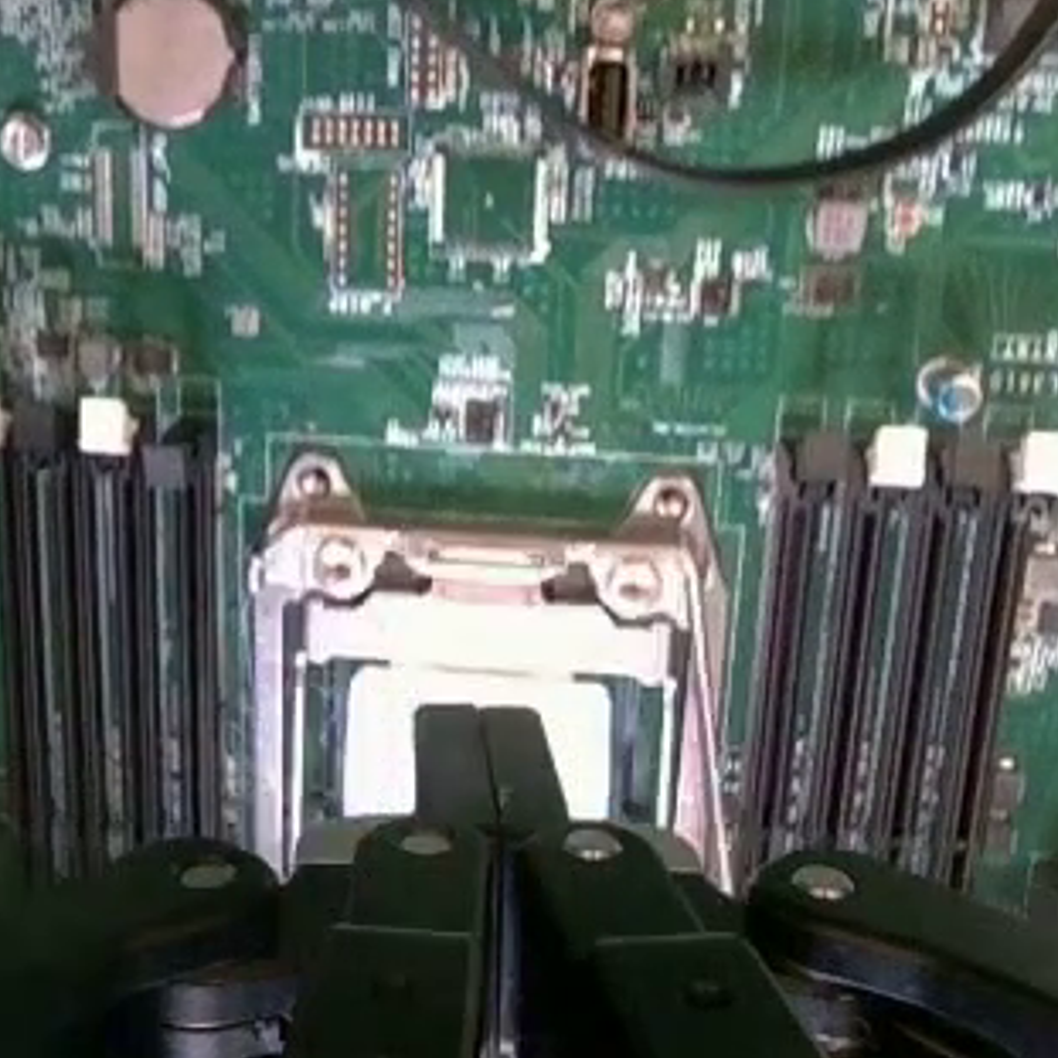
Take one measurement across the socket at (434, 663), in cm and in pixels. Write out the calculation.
Physical size ≈ 7.7 cm
Opposite edges: (252, 658), (721, 673)
Size in the image = √((721 - 252)² + (673 - 658)²) = 469 px
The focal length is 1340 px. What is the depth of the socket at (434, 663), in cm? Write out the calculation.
Distance = focal length · physical size / size in the image = 1340 · 7.7 / 469 = 22.0 cm
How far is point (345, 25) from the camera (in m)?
0.201
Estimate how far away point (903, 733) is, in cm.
21.3
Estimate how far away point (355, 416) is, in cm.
21.6
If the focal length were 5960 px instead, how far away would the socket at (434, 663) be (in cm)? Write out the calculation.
Distance = focal length · physical size / size in the image = 5960 · 7.7 / 469 = 97.9 cm
